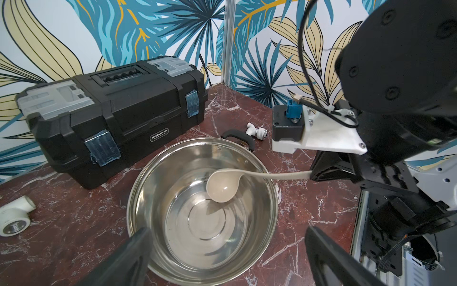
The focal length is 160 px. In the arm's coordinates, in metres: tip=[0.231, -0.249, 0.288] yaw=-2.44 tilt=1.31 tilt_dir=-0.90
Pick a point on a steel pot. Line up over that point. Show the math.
Steel pot: pixel (153, 198)
Going straight down, the gripper lands: below the picture
Error right in the picture ≈ -0.128 m
Error up in the picture ≈ 0.133 m
Picture right, in the arm's axes = (cos(yaw), sin(yaw)) = (cos(-2.44), sin(-2.44)) = (-0.764, -0.645)
Picture up, in the arm's axes = (-sin(yaw), cos(yaw)) = (0.645, -0.764)
Move = error right × picture right + error up × picture up = -0.128 × (-0.764, -0.645) + 0.133 × (0.645, -0.764) = (0.184, -0.019) m
Goal = tip + move = (0.231, -0.249) + (0.184, -0.019) = (0.415, -0.268) m
Distance to move = √(0.184² + (-0.019)²) = 0.185 m
Lined up already (within 0.02 m)? 0.185 ≥ 0.02, so no
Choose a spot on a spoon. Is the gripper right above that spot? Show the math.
Spoon: pixel (221, 189)
Going straight down, the gripper lands: below the picture
Error right in the picture ≈ 0.011 m
Error up in the picture ≈ 0.179 m
Picture right, in the arm's axes = (cos(yaw), sin(yaw)) = (cos(-2.44), sin(-2.44)) = (-0.764, -0.645)
Picture up, in the arm's axes = (-sin(yaw), cos(yaw)) = (0.645, -0.764)
Move = error right × picture right + error up × picture up = 0.011 × (-0.764, -0.645) + 0.179 × (0.645, -0.764) = (0.107, -0.144) m
Goal = tip + move = (0.231, -0.249) + (0.107, -0.144) = (0.338, -0.393) m
Distance to move = √(0.107² + (-0.144)²) = 0.179 m
Lined up (within 0.02 m)? 0.179 ≥ 0.02, so no
